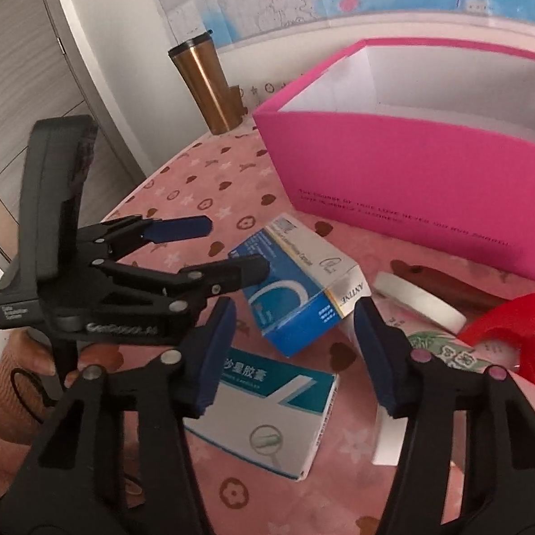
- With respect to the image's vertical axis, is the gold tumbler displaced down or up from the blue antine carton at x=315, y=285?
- Up.
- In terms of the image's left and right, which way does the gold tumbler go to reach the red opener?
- Right.
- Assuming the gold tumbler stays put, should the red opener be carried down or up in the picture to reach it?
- Up.
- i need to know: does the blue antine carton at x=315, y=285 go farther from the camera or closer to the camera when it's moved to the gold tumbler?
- Farther.
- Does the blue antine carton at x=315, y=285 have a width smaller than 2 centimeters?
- No.
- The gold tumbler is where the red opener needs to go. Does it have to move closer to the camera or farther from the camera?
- Farther.
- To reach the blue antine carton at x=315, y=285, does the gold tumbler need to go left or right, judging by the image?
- Right.
